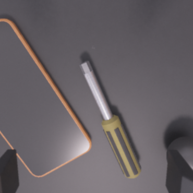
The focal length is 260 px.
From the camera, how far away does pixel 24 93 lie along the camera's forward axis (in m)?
0.25

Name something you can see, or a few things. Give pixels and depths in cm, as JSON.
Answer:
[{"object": "phone", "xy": [19, 97], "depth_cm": 24.8}, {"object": "ball", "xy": [191, 152], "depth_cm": 23.2}, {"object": "screwdriver", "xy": [113, 128], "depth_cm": 24.4}]

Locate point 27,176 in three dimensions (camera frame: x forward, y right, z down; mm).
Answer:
(280, -75, 87)

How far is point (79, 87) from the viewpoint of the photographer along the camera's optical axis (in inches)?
9.99

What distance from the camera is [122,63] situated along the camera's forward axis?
24.7 cm

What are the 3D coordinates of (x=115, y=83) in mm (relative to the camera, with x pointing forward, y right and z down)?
(252, 18, -13)

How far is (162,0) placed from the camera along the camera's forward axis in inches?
9.12

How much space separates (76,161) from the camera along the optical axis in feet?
0.90

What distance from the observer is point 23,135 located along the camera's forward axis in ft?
0.85

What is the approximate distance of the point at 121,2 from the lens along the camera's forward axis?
9.15 inches

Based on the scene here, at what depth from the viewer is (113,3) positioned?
0.23 metres
